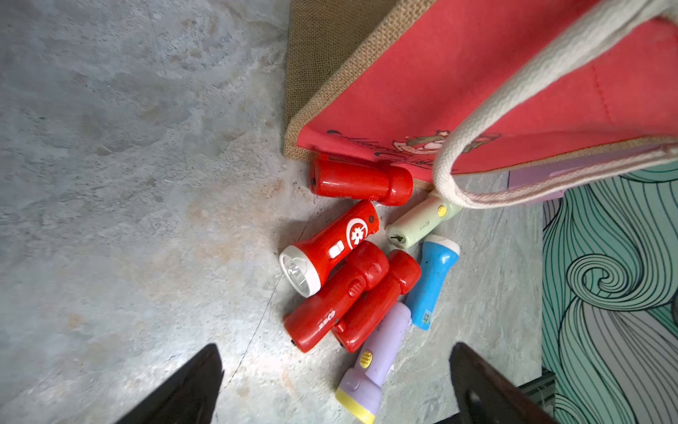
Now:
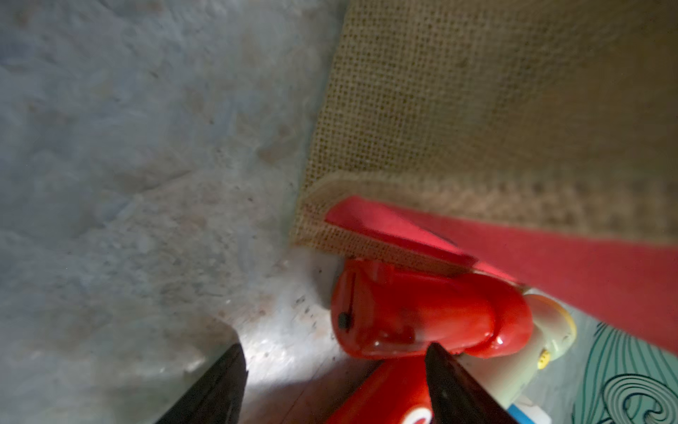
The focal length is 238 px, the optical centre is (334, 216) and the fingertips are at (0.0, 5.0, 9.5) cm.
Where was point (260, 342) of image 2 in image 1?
[281, 200]
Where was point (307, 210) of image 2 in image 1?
[288, 141]
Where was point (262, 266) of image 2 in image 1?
[276, 167]
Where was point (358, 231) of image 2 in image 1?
[315, 150]
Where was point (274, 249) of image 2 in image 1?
[279, 160]
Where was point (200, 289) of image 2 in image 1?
[255, 175]
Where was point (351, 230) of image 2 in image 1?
[311, 150]
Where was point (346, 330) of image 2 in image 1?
[314, 185]
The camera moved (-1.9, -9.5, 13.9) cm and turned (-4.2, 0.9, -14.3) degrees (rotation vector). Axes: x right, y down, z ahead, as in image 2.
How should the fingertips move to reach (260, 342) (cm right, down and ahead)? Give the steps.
Match in image 1: (281, 200)
Lens distortion: small
Corrected for the turn = (281, 200) rotated by (4.2, -0.9, 14.3) degrees = (284, 169)
Disparity in y = 169 - 342 = -173 px
Pixels from centre = 169 - 216 = -47 px
Depth = (focal length · move down - pixels from centre · move ahead) / disparity = (238 · (-9.5) - (-47) · 13.9) / (-173) = (-2261 - (-653.3)) / (-173) = -1607.7 / (-173) = 9.3 cm
Right of the camera ≈ -2.9 cm
Down from the camera ≈ 4.6 cm
Offset = (right, down, depth) - fingertips = (-2.9, 4.6, 9.3) - (0.0, 5.0, 9.5) = (-2.9, -0.4, -0.2) cm
If I closed now, would that point be between the fingertips? maybe
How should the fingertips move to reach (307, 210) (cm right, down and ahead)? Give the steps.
Match in image 1: (288, 141)
Lens distortion: small, but non-square pixels can throw off triangulation
Depth by eye ≈ 9.1 cm
Right of the camera = (x - centre x) · depth / focal length = (307 - 334) · 9.1 / 238 = -1.0 cm
Down from the camera = (y - centre y) · depth / focal length = (210 - 216) · 9.1 / 238 = -0.2 cm
Offset = (right, down, depth) - fingertips = (-1.0, -0.2, 9.1) - (0.0, 5.0, 9.5) = (-1.0, -5.2, -0.4) cm
If I closed now, would that point be between the fingertips? no
